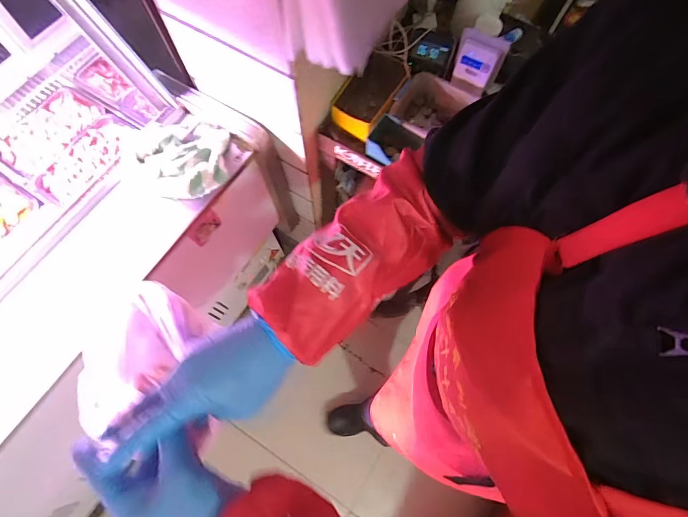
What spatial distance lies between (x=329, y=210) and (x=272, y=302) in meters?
0.794

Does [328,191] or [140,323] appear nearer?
[140,323]

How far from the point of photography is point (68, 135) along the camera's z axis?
1.104m

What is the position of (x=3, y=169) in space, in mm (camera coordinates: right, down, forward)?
(-987, -258, 1073)

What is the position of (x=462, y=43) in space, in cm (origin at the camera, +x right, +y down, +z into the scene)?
(23.7, -42.9, 74.0)

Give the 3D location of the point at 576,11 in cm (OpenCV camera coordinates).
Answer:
(73.3, -77.8, 116.8)

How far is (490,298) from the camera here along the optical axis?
308 millimetres

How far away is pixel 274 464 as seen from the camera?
4.109 ft

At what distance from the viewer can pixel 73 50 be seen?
3.932 feet

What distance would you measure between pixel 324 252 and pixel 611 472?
0.254m

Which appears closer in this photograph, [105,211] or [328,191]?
[105,211]

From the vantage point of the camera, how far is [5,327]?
27.74 inches

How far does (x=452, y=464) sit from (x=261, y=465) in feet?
2.956

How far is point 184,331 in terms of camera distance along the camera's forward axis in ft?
1.531

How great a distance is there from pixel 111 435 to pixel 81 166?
38.05 inches

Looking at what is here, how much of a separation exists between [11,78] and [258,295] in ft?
4.567

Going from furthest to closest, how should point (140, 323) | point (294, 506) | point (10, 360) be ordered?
point (10, 360)
point (140, 323)
point (294, 506)

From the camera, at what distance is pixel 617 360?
0.178m

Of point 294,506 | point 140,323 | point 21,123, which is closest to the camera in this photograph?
point 294,506

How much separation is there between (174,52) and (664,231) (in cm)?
86.1

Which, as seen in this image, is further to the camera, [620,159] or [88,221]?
[88,221]

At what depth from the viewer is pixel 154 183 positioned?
2.444ft

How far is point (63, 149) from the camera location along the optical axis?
1.086 meters
